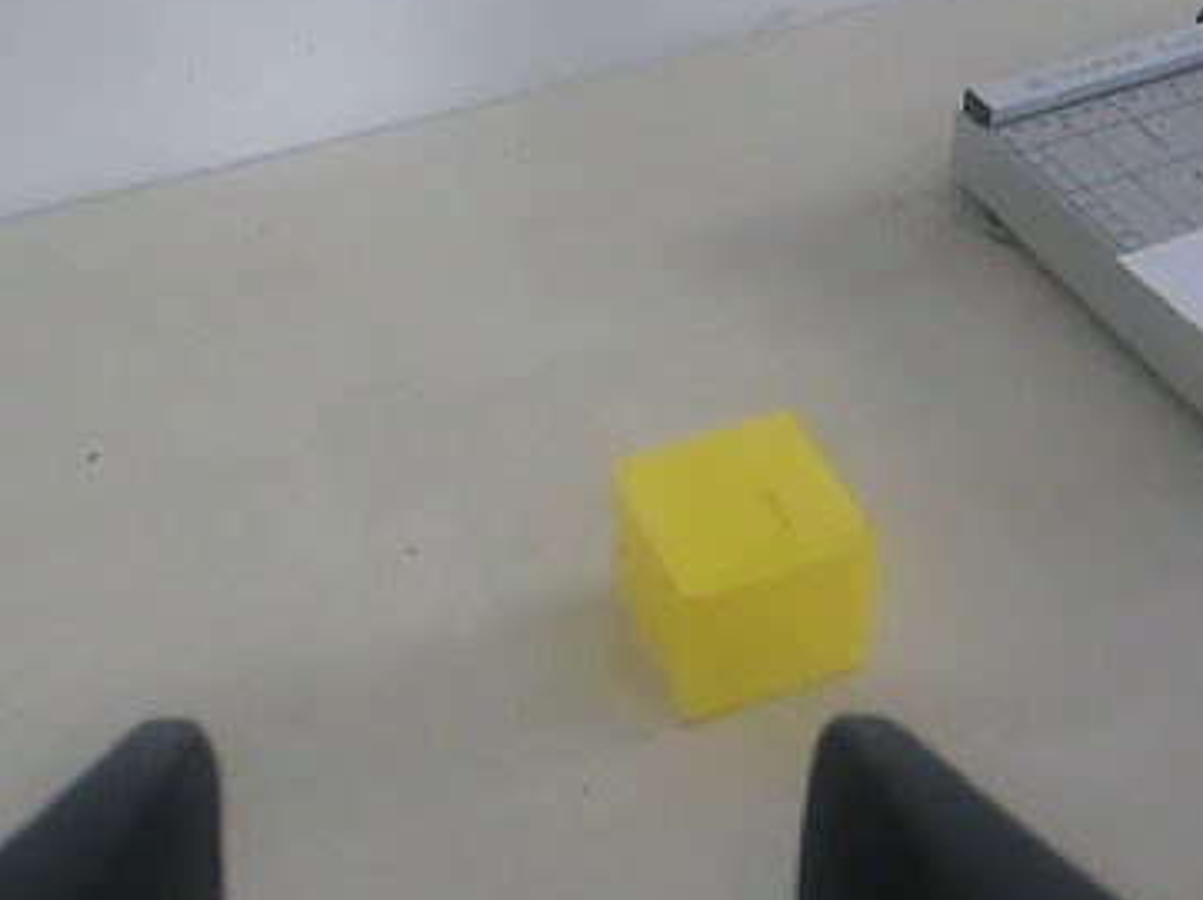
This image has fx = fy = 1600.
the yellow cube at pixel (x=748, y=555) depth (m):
0.47
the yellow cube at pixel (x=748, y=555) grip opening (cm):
8
